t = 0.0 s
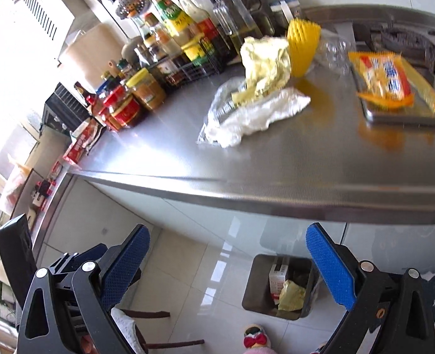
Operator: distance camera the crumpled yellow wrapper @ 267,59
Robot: 22.3 centimetres.
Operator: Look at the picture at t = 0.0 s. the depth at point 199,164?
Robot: 25.7 centimetres.
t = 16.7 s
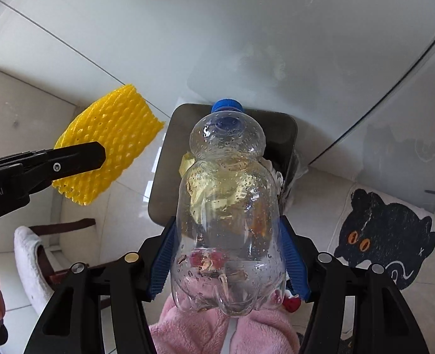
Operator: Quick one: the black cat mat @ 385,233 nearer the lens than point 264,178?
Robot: No.
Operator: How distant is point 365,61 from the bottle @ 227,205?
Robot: 13.1 centimetres.
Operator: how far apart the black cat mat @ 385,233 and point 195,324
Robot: 65.4 centimetres.
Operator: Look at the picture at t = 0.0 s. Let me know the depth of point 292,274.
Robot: 60.4 centimetres.
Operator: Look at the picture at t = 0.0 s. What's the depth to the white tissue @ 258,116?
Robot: 22.8 centimetres.
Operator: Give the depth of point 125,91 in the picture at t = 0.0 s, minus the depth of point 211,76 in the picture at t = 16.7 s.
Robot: 25.9 centimetres.
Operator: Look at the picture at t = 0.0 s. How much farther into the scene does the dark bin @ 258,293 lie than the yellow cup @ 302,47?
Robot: 36.9 centimetres.
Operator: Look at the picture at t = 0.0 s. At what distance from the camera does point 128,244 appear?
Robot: 8.4 centimetres.
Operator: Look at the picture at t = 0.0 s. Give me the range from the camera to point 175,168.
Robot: 27.8 centimetres.
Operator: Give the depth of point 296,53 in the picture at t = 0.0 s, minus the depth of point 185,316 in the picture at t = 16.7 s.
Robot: -17.4 centimetres.
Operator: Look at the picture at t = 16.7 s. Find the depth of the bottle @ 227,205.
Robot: 9.0 centimetres.
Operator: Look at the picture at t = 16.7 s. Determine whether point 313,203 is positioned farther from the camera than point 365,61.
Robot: Yes.
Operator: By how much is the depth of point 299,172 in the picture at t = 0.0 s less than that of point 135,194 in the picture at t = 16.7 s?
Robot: 56.1 centimetres.
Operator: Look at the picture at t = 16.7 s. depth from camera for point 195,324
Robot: 37.5 centimetres.
